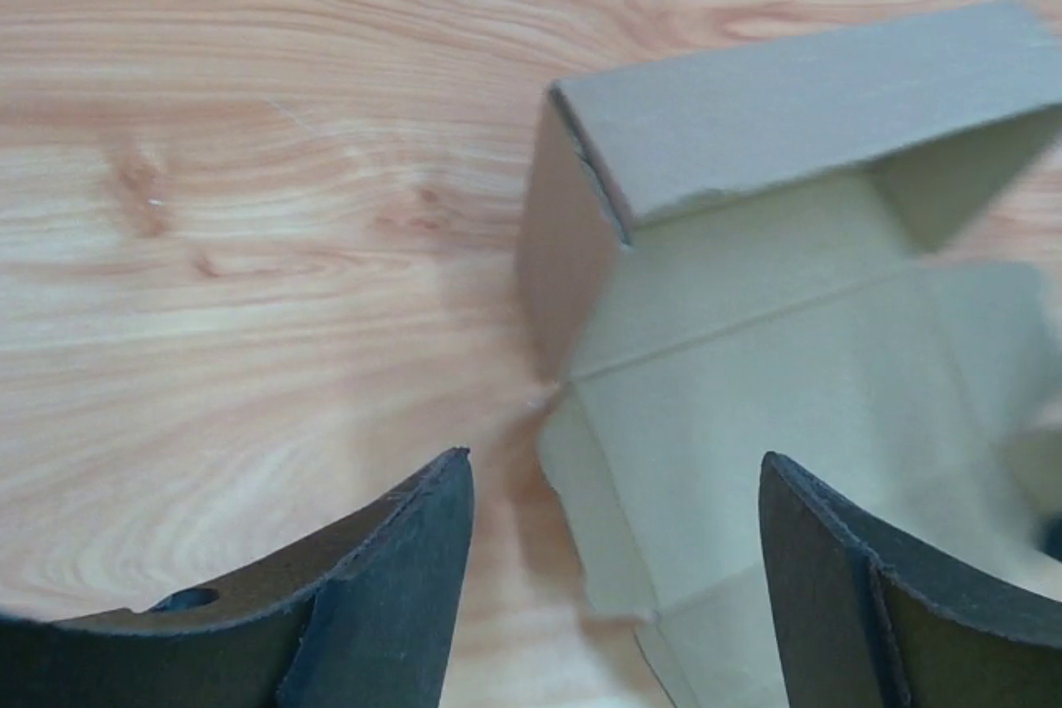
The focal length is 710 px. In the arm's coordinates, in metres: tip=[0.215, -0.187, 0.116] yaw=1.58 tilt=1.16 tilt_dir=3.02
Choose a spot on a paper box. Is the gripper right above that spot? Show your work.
Paper box: pixel (760, 172)
Going straight down, the gripper lands at: (523, 502)
Gap right in the image ~ 0.041 m
Gap up in the image ~ 0.081 m
Image right, in the arm's axes = (cos(yaw), sin(yaw)) = (cos(1.58), sin(1.58)) = (-0.009, 1.000)
Image up, in the arm's axes = (-sin(yaw), cos(yaw)) = (-1.000, -0.009)
Move = gap right * image right + gap up * image up = 0.041 * (-0.009, 1.000) + 0.081 * (-1.000, -0.009) = (-0.081, 0.040) m
Target = tip + move = (0.215, -0.187) + (-0.081, 0.040) = (0.134, -0.147) m
Length of the move = sqrt((-0.081)**2 + 0.040**2) = 0.090 m
Lined up (within 0.02 m)? 0.090 >= 0.02, so no
